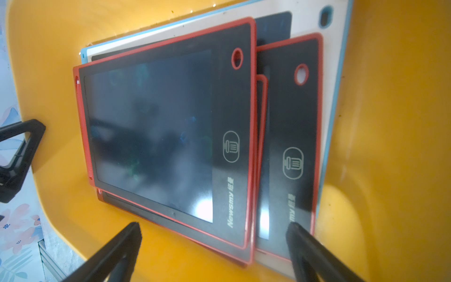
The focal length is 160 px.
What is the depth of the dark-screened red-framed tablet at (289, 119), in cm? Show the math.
True span ~ 13.7 cm
Opposite edges: (288, 259), (290, 38)
Span in pixels = sqrt((290 - 288)**2 + (259 - 38)**2) = 221 px
Distance from the camera = focal length * true span / span in pixels = 160 * 13.7 / 221 = 9.9 cm
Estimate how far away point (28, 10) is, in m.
0.157
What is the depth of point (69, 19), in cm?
17.4
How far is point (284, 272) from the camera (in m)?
0.119
